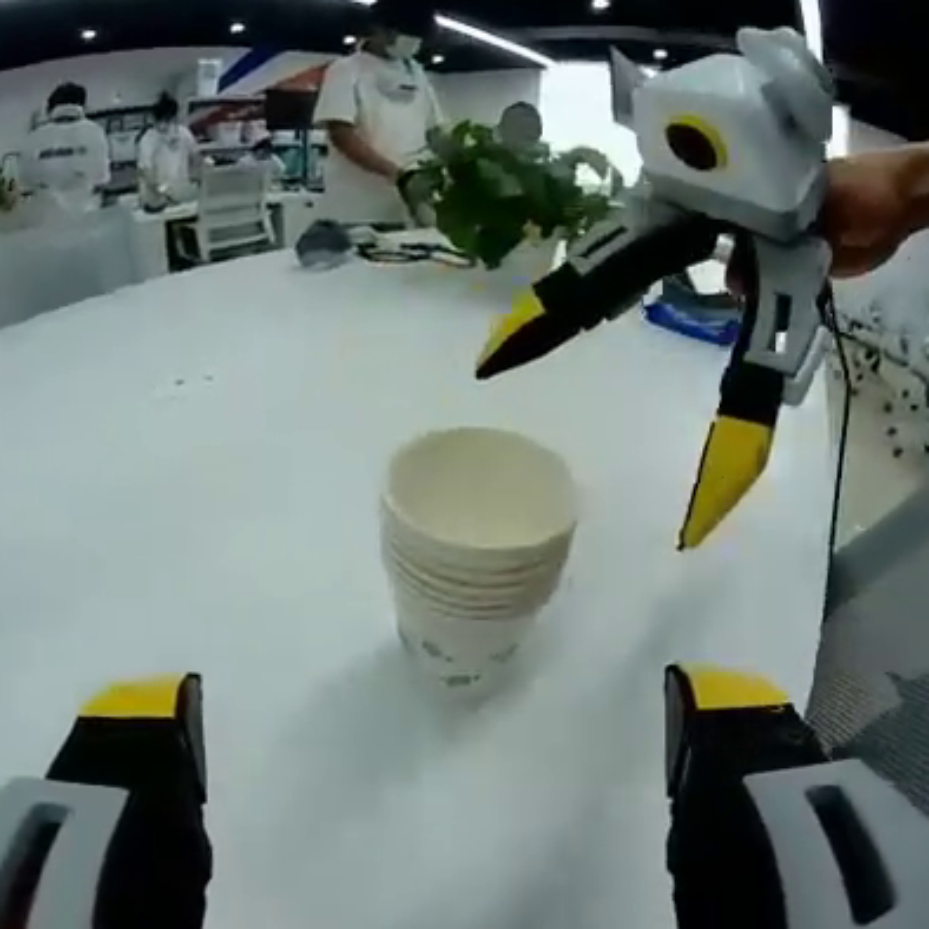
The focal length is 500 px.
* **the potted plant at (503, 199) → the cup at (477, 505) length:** 26.0 inches
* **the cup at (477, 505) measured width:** 2.7 inches
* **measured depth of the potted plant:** 27.7 inches
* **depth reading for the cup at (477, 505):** 7.6 inches
